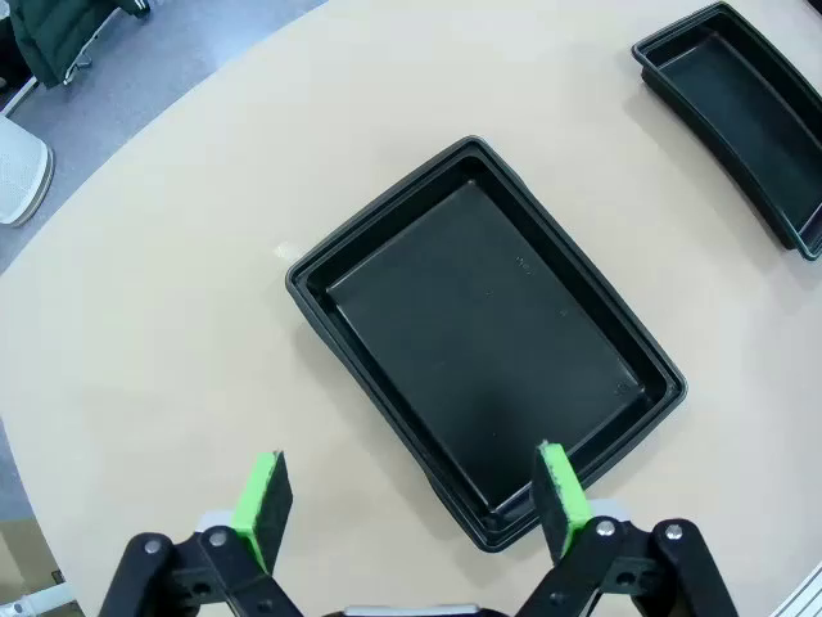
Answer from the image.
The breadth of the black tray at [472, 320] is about 5.3 inches.
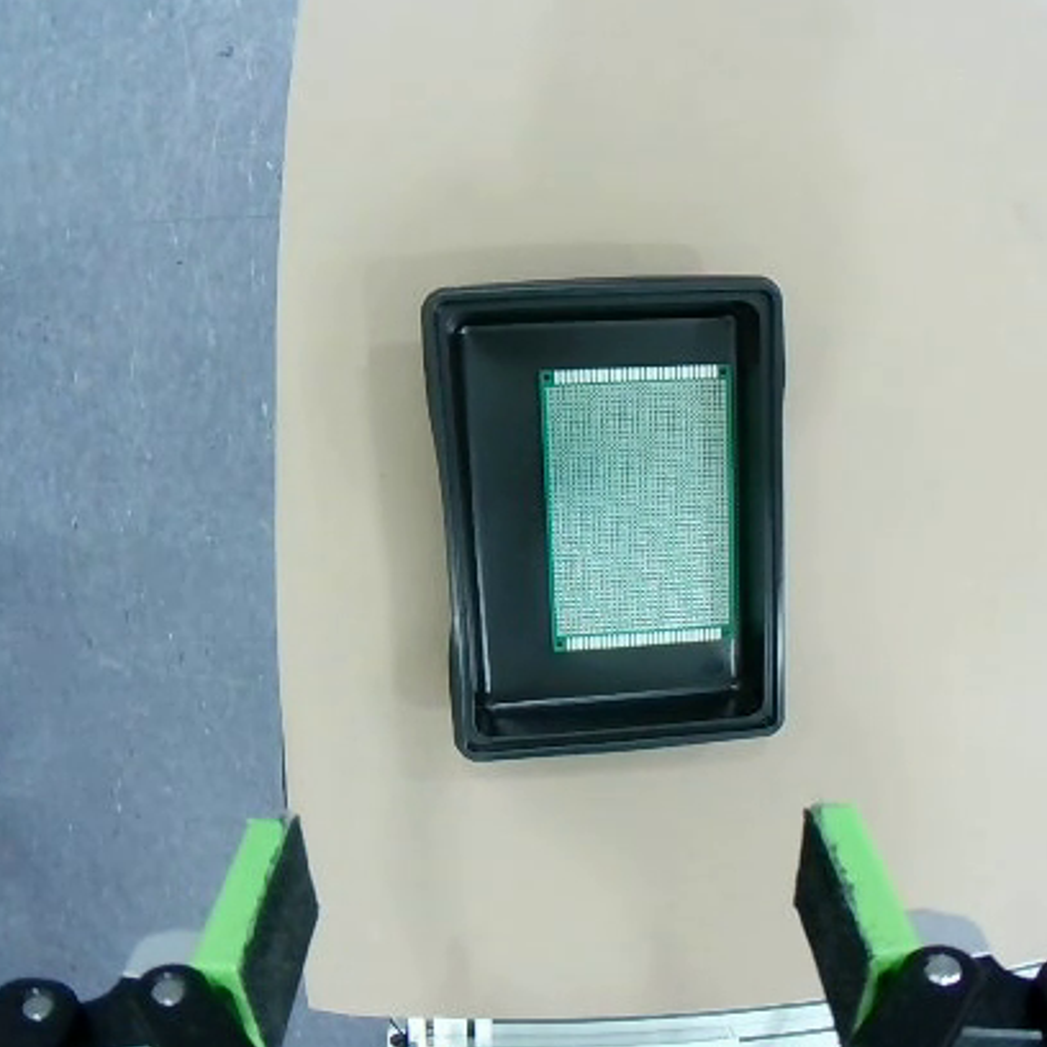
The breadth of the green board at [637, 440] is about 3.1 inches.
